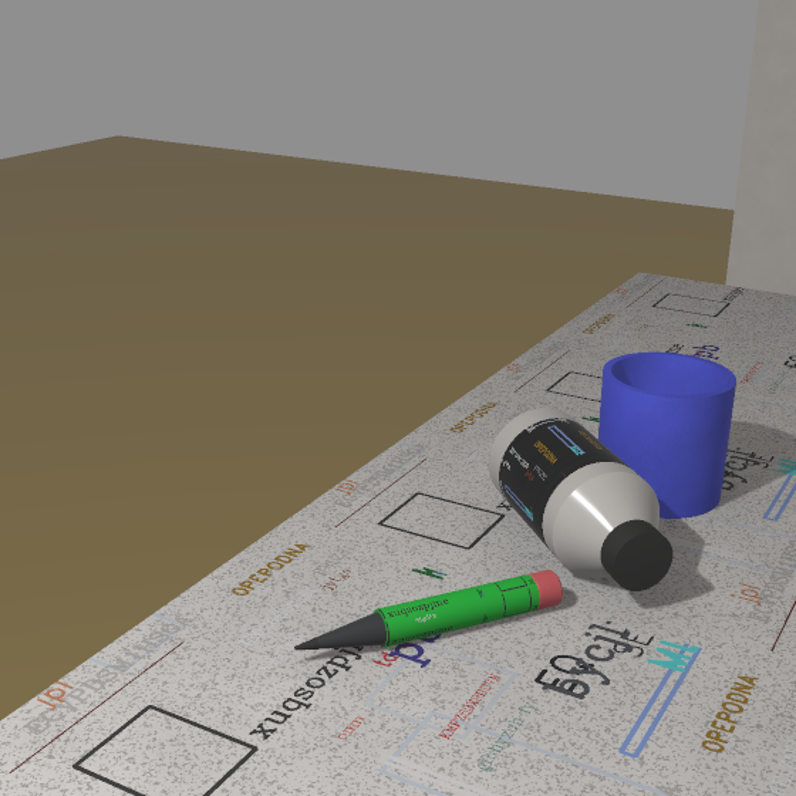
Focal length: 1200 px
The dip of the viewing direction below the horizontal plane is 22°.
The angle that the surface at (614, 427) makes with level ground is 89°.
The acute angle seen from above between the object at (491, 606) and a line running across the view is 24°.
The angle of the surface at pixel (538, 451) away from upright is 51°.
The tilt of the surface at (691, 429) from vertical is 0°.
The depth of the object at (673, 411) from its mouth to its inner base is 6.3 centimetres.
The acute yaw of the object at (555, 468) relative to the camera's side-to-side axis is 73°.
